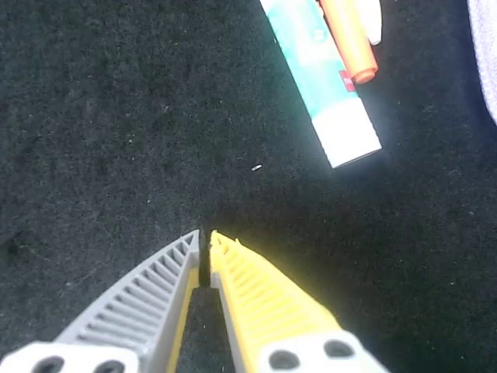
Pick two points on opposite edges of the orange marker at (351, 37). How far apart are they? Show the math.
Actual size ~ 1.2 cm
Endpoints: (336, 43), (365, 32)
Size in the image = sqrt((365 - 336)**2 + (43 - 32)**2) = 31 px
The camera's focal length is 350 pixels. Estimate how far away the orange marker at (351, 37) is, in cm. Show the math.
Distance = focal length * actual size / size in the image = 350 * 1.2 / 31 = 13.5 cm
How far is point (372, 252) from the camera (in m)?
0.139
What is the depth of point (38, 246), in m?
0.137
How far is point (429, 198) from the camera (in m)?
0.142
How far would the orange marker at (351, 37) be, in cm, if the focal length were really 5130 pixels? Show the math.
Distance = focal length * actual size / size in the image = 5130 * 1.2 / 31 = 198.6 cm
